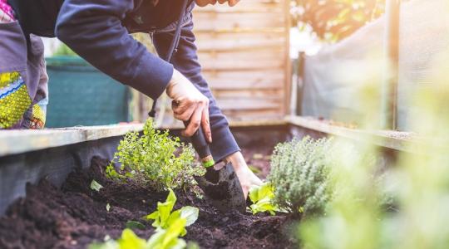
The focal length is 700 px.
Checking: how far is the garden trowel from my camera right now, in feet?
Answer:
Around 5.7 feet.
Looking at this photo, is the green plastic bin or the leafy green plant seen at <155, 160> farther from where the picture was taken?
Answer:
The green plastic bin.
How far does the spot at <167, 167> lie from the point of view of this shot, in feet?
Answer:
Around 5.4 feet.
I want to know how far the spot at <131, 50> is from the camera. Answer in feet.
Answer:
Around 4.8 feet.
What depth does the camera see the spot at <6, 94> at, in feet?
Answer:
Around 5.3 feet.
